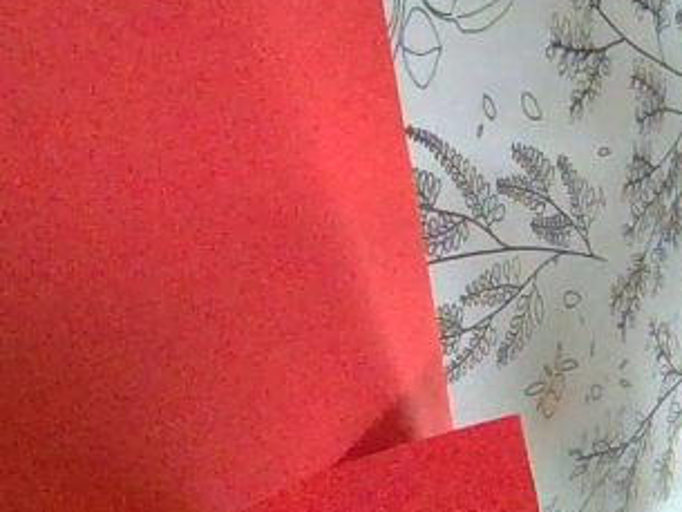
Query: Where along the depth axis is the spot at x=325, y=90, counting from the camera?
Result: 10.2 centimeters
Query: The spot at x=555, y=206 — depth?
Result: 15.1 centimeters
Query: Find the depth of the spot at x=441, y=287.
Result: 12.5 centimeters
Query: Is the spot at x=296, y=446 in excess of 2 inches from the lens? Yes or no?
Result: Yes
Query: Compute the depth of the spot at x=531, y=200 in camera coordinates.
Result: 14.4 centimeters
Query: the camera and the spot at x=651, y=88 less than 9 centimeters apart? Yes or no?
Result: No
